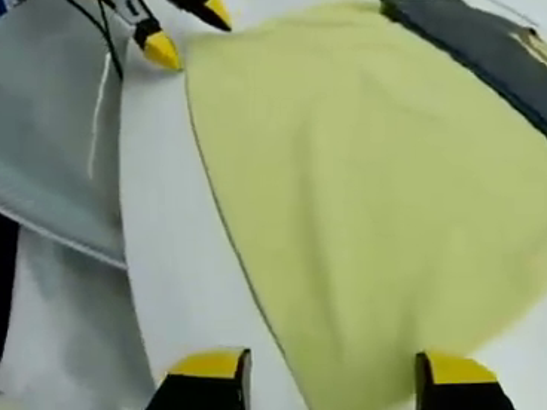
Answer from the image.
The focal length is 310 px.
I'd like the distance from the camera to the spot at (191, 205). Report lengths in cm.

18.0 cm, roughly.

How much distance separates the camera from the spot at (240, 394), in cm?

8.1 cm from the camera.

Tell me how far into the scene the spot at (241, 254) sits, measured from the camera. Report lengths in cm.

Somewhere near 15.6 cm.

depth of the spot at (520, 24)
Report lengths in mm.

It's 294 mm away.

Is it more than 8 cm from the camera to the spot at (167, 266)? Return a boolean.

true

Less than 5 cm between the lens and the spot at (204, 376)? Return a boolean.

false

